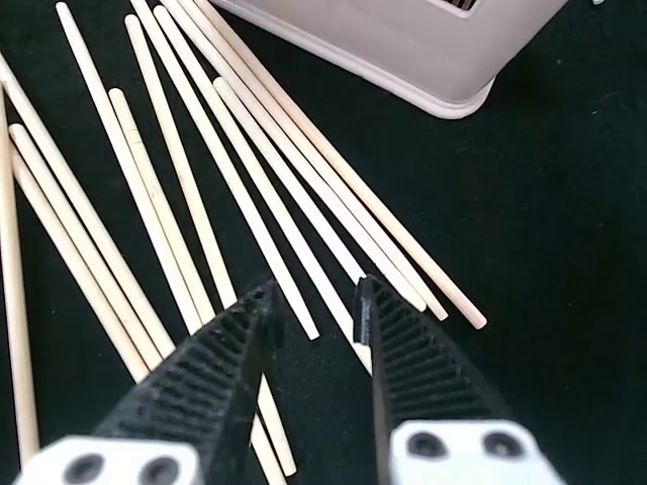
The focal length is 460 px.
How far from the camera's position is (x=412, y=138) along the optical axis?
19.5cm

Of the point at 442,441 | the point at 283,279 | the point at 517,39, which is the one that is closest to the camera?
the point at 442,441

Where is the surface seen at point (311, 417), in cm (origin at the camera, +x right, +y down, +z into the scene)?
(-0.2, 6.8, 17.2)

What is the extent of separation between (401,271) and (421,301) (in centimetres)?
1.4

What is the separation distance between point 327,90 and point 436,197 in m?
0.065

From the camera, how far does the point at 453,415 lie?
0.085 meters

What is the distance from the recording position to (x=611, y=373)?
0.604 feet

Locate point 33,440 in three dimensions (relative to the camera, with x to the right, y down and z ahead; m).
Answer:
(-0.101, 0.072, 0.163)

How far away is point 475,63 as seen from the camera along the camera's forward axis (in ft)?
0.534

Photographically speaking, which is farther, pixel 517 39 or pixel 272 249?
pixel 272 249

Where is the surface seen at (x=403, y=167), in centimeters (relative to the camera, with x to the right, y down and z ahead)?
(3.6, -2.9, 19.3)

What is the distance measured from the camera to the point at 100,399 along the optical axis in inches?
6.62

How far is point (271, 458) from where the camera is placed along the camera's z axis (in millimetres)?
167

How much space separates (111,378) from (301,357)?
0.070 meters

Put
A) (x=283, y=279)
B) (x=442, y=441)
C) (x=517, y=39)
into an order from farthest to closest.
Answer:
(x=283, y=279) → (x=517, y=39) → (x=442, y=441)

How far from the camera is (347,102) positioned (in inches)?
7.70

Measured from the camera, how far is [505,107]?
202mm

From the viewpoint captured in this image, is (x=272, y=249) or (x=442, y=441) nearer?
(x=442, y=441)

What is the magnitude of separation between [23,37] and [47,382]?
0.140 m

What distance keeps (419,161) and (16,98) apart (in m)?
0.164

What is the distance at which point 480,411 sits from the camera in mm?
86

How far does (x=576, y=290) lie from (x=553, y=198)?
39 mm
